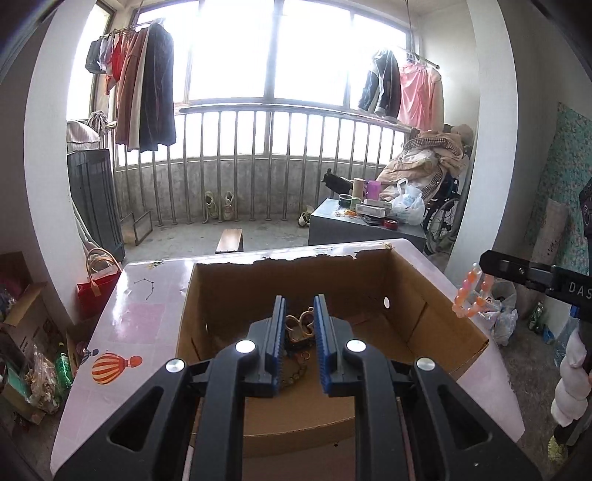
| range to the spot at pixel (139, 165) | 5.0 feet |
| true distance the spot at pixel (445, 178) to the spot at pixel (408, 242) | 3.1 feet |
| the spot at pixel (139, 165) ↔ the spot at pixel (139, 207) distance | 1.3 feet |
